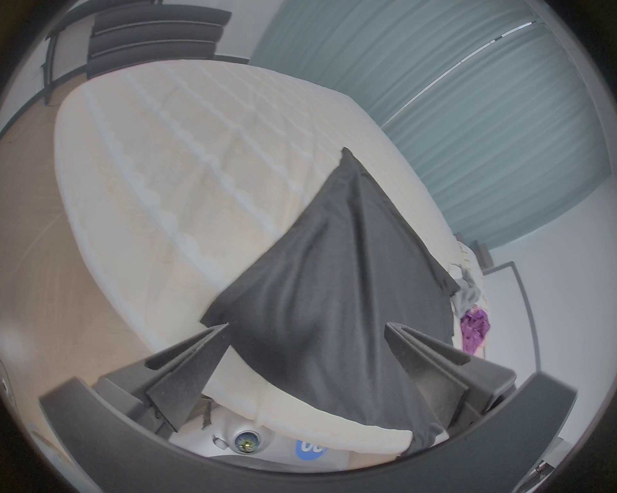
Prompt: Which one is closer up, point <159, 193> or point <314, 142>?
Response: point <159, 193>

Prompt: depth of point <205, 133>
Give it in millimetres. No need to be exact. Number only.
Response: 168

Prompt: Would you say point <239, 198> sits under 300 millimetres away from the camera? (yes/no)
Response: Yes

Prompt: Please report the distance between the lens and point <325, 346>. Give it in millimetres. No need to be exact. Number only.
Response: 152

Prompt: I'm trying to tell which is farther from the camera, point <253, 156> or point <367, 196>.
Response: point <367, 196>

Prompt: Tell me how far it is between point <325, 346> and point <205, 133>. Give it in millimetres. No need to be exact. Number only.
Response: 286

